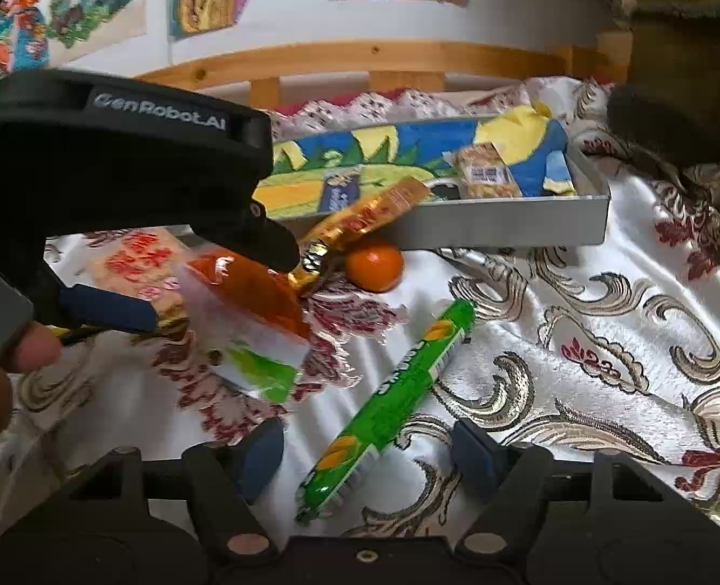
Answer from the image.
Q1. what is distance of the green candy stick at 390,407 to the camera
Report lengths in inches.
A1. Maybe 6.1 inches.

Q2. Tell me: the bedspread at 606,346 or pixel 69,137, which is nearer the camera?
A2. Pixel 69,137 is closer.

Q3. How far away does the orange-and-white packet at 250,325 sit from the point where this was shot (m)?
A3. Roughly 0.176 metres from the viewpoint.

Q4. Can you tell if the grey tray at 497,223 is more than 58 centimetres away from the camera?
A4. no

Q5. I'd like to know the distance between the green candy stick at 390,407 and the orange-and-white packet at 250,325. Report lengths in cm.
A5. Close to 7.2 centimetres.

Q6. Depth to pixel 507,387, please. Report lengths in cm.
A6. Pixel 507,387 sits about 16.1 centimetres away.

